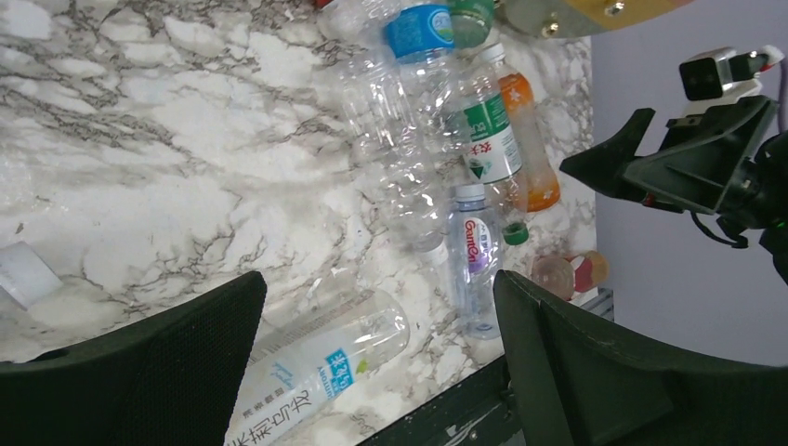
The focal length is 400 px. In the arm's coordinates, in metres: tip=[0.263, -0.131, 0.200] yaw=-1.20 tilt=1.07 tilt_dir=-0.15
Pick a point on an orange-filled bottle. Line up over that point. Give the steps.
Orange-filled bottle: pixel (516, 87)
Where the gripper would land: (203, 250)
Gap right in the picture ≈ 0.327 m
Gap up in the picture ≈ 0.178 m
Picture right, in the arm's axes = (cos(yaw), sin(yaw)) = (cos(-1.20), sin(-1.20)) = (0.362, -0.932)
Picture up, in the arm's axes = (-sin(yaw), cos(yaw)) = (0.932, 0.362)
Move = gap right × picture right + gap up × picture up = 0.327 × (0.362, -0.932) + 0.178 × (0.932, 0.362) = (0.284, -0.240) m
Goal = tip + move = (0.263, -0.131) + (0.284, -0.240) = (0.547, -0.371) m
Length of the move = √(0.284² + (-0.240)²) = 0.372 m
Lined up already (within 0.02 m)? 0.372 ≥ 0.02, so no
